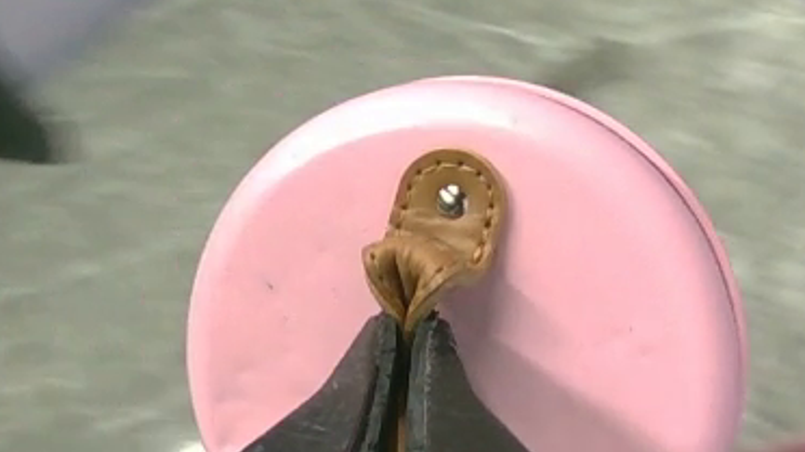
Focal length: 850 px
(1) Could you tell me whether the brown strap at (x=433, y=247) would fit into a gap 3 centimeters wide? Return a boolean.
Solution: True
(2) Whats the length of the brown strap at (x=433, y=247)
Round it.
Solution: 3 centimeters
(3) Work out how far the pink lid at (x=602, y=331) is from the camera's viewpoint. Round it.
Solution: 15 centimeters
